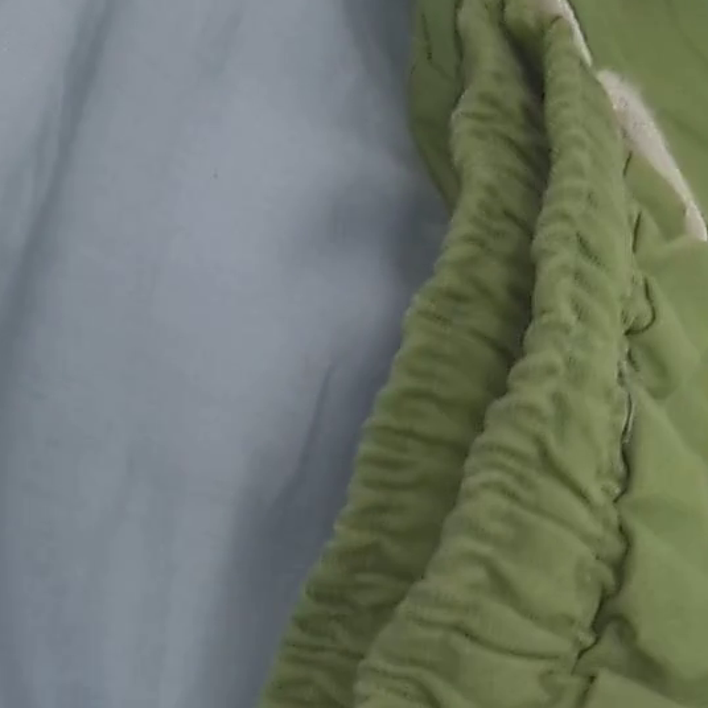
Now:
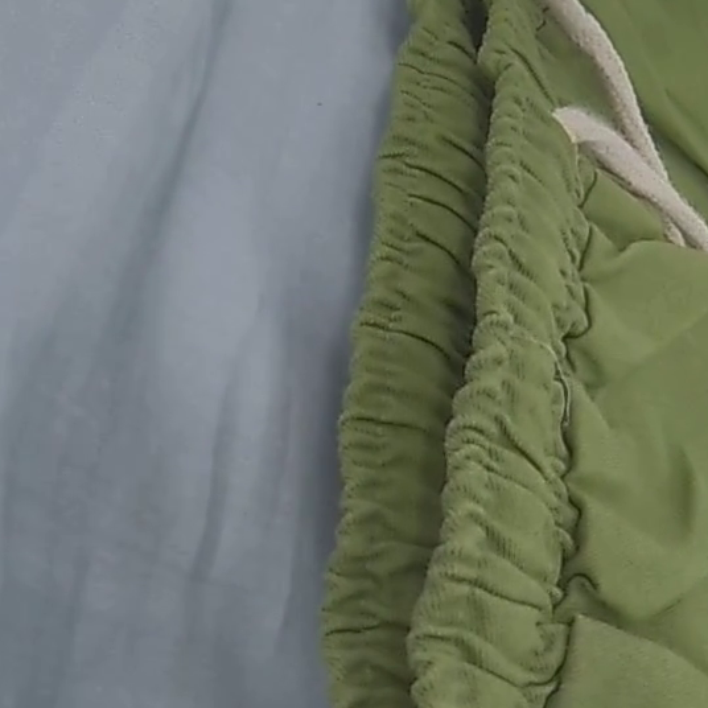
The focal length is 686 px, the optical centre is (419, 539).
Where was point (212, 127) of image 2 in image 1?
[68, 229]
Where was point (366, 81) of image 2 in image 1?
[277, 144]
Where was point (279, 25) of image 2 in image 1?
[164, 86]
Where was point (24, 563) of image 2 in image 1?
out of view
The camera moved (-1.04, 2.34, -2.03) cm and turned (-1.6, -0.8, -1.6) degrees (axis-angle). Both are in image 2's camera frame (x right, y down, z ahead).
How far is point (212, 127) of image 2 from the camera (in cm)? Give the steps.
Match in image 1: (68, 229)
Lens distortion: too large to triangulate
Depth ≈ 10.2 cm
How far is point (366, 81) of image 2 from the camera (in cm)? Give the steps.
Match in image 1: (277, 144)
Lens distortion: too large to triangulate
Depth ≈ 12.9 cm
